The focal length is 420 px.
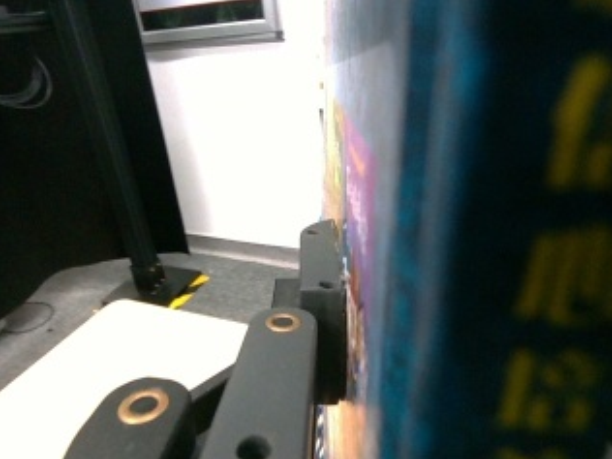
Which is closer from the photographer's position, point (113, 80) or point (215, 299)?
point (113, 80)

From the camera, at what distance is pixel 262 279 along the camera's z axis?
5.796 feet

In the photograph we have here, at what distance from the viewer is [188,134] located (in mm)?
1743

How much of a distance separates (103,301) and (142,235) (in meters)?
0.36

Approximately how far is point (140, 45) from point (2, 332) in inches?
48.16

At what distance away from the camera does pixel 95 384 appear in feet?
1.79

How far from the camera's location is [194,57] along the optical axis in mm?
1570

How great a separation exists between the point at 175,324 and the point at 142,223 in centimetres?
113.2

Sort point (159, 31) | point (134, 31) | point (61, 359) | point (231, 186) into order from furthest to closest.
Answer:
point (231, 186) → point (159, 31) → point (134, 31) → point (61, 359)

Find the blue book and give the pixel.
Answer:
(487, 237)

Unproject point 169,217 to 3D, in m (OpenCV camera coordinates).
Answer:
(-0.555, -0.047, 1.723)

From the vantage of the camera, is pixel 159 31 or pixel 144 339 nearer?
pixel 144 339

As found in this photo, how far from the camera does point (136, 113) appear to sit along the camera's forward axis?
1.50 meters

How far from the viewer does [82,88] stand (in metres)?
1.40

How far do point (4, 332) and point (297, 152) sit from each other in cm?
134.0

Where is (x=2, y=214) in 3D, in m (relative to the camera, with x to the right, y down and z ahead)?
(-1.029, -0.053, 1.438)

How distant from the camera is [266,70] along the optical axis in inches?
58.82

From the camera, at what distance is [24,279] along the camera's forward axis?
5.146ft
